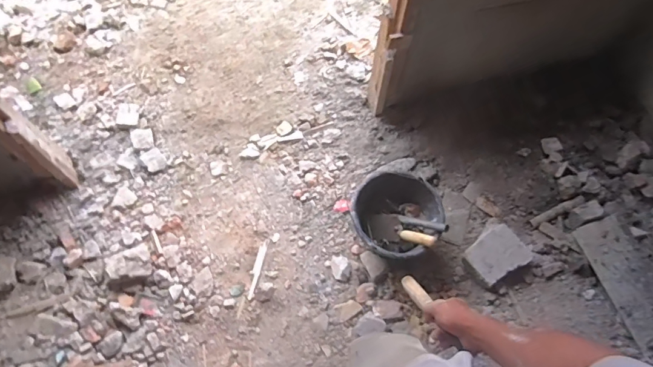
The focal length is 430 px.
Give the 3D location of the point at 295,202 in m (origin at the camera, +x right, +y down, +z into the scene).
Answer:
(-0.106, 0.065, 1.469)

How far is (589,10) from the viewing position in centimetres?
138.1

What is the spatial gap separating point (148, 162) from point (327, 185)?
0.624 metres

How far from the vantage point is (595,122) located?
1.508 metres

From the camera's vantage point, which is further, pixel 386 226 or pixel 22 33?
pixel 22 33

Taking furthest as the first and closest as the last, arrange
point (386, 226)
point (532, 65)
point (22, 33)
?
point (22, 33), point (532, 65), point (386, 226)

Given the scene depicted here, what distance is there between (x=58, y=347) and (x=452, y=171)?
1315 millimetres

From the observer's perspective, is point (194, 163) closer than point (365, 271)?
No

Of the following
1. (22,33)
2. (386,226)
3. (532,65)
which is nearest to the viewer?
(386,226)

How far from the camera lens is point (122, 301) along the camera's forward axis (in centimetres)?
127.2

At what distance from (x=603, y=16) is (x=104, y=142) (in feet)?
5.590

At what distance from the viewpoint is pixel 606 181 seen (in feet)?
4.791

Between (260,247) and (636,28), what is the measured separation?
53.82 inches

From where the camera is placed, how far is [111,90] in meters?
1.629

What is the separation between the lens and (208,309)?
4.303ft

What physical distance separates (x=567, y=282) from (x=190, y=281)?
1.159 m

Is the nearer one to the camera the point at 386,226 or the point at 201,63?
the point at 386,226

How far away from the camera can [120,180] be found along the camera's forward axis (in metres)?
1.459

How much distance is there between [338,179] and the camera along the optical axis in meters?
1.502

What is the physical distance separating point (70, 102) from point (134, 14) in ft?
1.610

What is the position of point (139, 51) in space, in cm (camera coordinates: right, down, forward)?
(-74.3, -52.6, 172.4)

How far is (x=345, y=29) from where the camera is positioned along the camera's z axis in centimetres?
180.3

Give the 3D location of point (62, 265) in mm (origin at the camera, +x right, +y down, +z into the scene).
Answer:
(-797, 247, 1308)
